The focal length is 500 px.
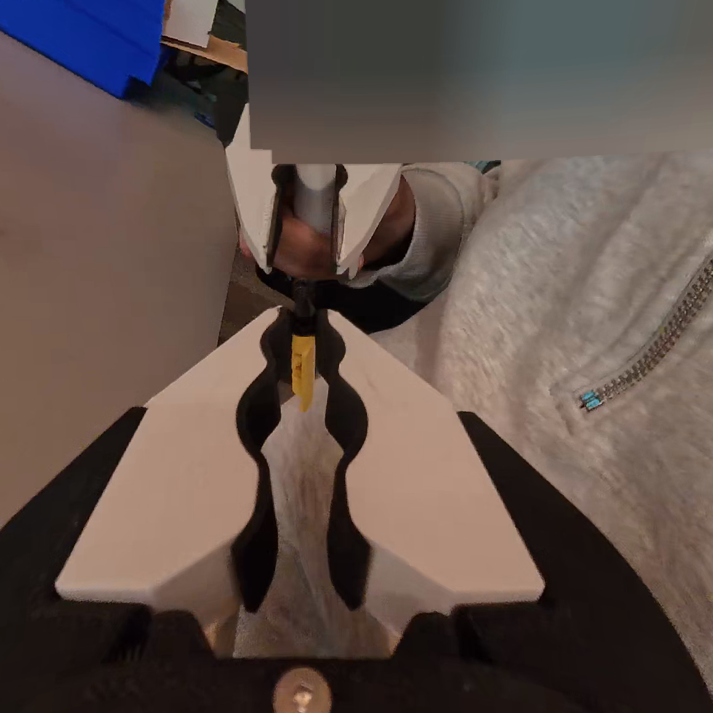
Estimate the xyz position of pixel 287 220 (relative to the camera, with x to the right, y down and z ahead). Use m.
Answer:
(-0.033, -0.063, 0.228)

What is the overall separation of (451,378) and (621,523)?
3.55 inches

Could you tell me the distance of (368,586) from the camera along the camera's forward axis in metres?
0.072

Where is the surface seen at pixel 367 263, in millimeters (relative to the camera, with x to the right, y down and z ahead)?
(5, -55, 297)

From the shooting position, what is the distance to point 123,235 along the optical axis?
29.9cm

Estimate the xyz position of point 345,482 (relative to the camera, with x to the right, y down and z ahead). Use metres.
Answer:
(-0.002, 0.020, 0.080)

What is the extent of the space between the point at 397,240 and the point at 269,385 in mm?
207

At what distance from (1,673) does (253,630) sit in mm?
126

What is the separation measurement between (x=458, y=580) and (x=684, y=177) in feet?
0.571

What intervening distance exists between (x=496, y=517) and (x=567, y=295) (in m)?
0.163

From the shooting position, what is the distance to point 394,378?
105mm

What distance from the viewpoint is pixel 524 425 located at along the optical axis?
0.197 meters

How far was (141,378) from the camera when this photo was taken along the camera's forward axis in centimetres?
22.8

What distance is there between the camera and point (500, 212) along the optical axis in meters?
0.267

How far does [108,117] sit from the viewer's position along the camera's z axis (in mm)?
398

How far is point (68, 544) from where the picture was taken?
2.59 inches

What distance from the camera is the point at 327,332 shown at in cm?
12.5
